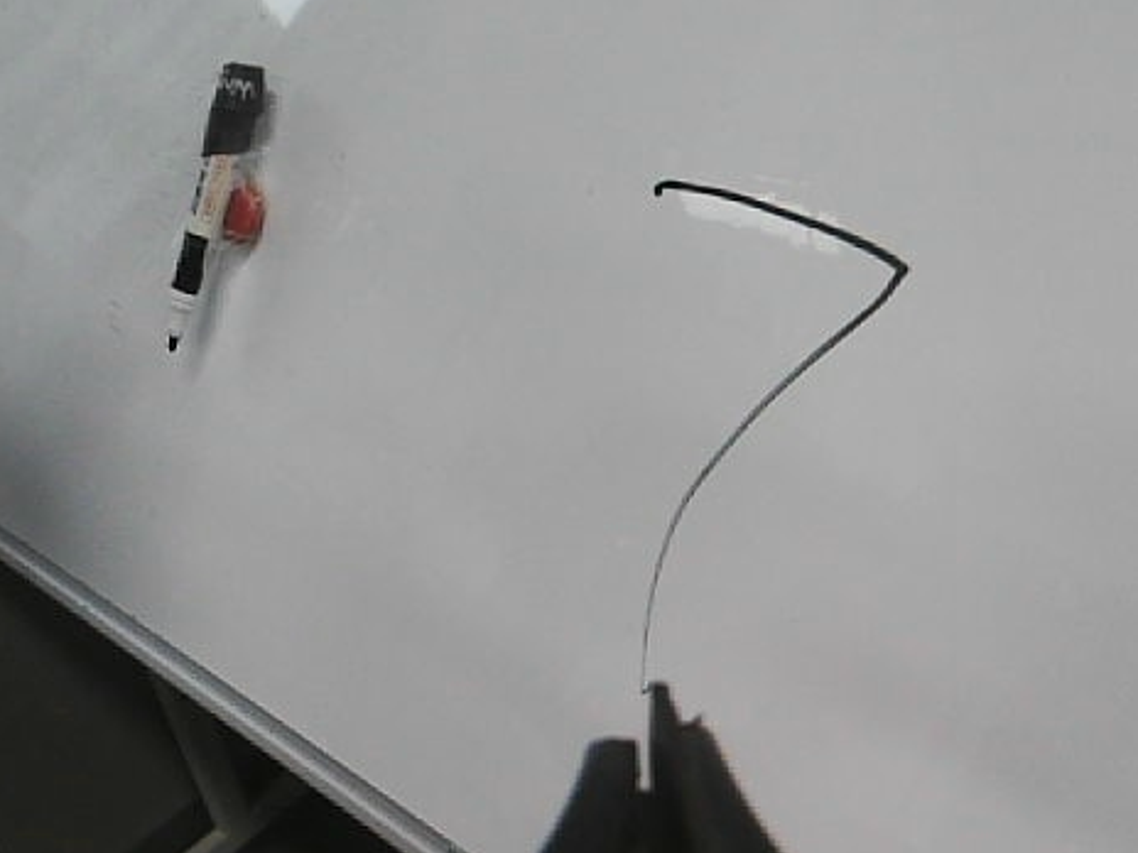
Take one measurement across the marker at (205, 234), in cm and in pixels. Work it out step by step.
Real size ≈ 14.4 cm
Opposite edges: (178, 346), (248, 65)
Apparent size = √((248 − 178)² + (346 − 65)²) = 290 px
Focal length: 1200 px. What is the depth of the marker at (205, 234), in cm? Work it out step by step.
Depth = focal length × real size ÷ apparent size = 1200 × 14.4 ÷ 290 = 59.6 cm
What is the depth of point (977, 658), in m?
0.395
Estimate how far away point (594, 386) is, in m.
0.482
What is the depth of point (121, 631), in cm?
64.6
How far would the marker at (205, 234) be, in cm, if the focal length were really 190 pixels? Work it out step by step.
Depth = focal length × real size ÷ apparent size = 190 × 14.4 ÷ 290 = 9.4 cm
